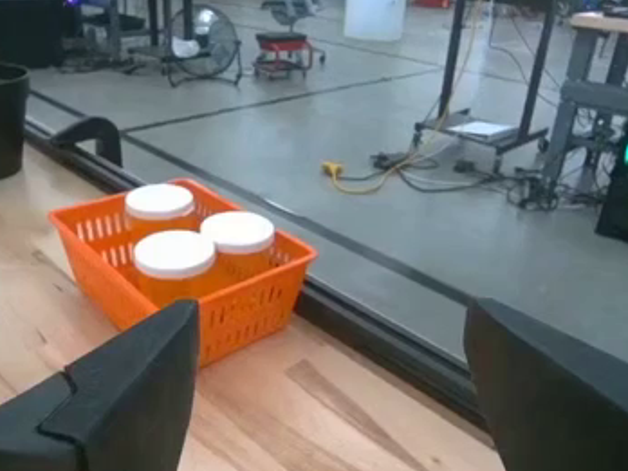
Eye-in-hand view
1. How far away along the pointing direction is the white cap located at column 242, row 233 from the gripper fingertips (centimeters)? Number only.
23.5
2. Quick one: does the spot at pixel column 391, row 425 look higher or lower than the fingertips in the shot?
lower
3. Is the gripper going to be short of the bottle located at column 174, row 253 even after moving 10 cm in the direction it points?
yes
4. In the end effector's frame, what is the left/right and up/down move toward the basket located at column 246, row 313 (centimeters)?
2.9 to the left; 11.5 down
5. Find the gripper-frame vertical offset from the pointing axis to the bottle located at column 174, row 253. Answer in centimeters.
7.8 down
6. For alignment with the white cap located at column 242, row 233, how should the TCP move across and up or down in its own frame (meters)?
0.033 to the left; 0.077 down
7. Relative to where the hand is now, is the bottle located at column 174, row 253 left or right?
left
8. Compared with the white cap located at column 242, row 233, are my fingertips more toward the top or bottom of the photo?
bottom
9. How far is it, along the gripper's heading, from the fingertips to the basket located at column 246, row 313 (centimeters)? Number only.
20.5
